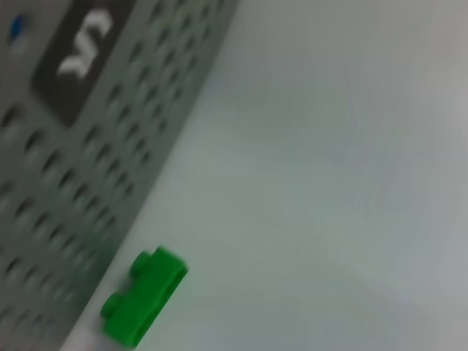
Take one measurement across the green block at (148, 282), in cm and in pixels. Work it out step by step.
True size ≈ 3.1 cm
Edge pixels: (112, 337), (170, 252)
Size in pixels = √((170 − 112)² + (337 − 252)²) = 103 px
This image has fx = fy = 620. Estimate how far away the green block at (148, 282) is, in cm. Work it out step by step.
Distance = focal length × true size ÷ size in pixels = 620 × 3.1 ÷ 103 = 18.7 cm
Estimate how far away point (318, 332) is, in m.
0.195
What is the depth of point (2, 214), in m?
0.105
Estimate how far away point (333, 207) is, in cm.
20.2
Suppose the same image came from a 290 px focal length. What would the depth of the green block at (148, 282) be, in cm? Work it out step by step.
Distance = focal length × true size ÷ size in pixels = 290 × 3.1 ÷ 103 = 8.7 cm
